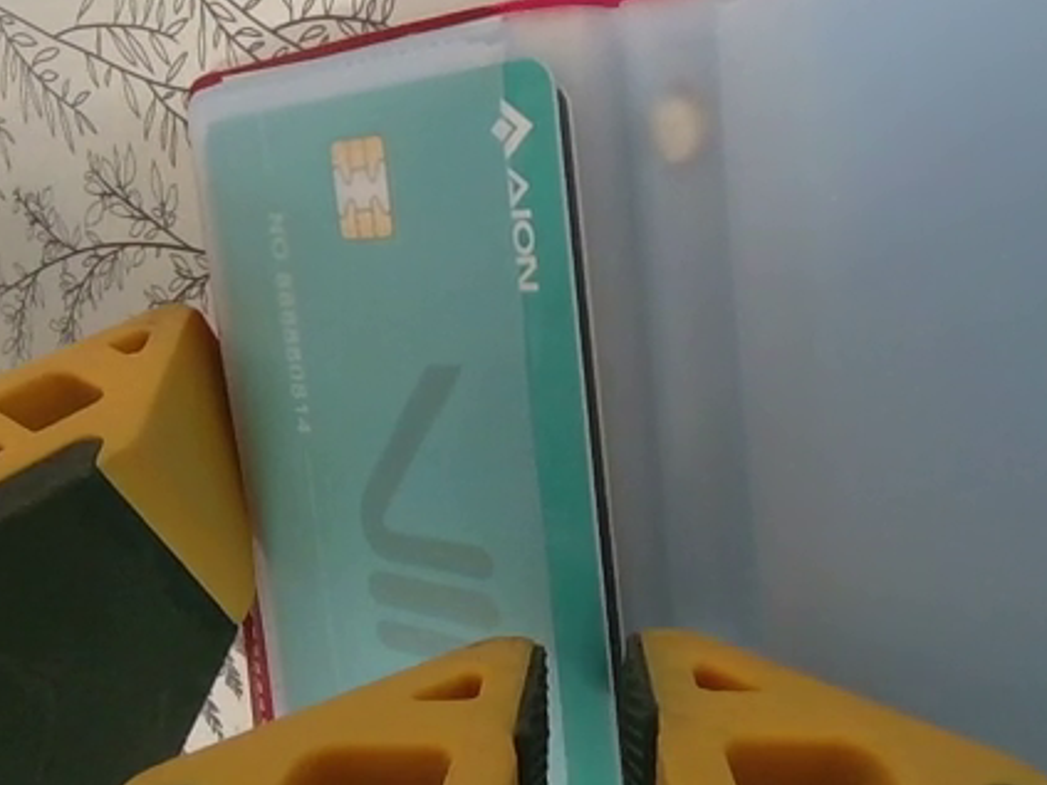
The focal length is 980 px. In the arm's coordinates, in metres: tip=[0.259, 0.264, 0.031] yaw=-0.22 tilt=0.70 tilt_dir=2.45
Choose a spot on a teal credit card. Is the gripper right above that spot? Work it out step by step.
Teal credit card: at (407, 429)
Going straight down, the gripper lands at: (674, 622)
Error right in the image ≈ -0.030 m
Error up in the image ≈ 0.019 m
Image right, in the arm's axes = (cos(yaw), sin(yaw)) = (cos(-0.22), sin(-0.22)) = (0.976, -0.218)
Image up, in the arm's axes = (-sin(yaw), cos(yaw)) = (0.218, 0.976)
Move = error right × image right + error up × image up = -0.030 × (0.976, -0.218) + 0.019 × (0.218, 0.976) = (-0.025, 0.025) m
New position = tip + move = (0.259, 0.264) + (-0.025, 0.025) = (0.234, 0.289) m
Distance to move = √((-0.025)² + 0.025²) = 0.035 m
Lined up (within 0.02 m)? 0.035 ≥ 0.02, so no
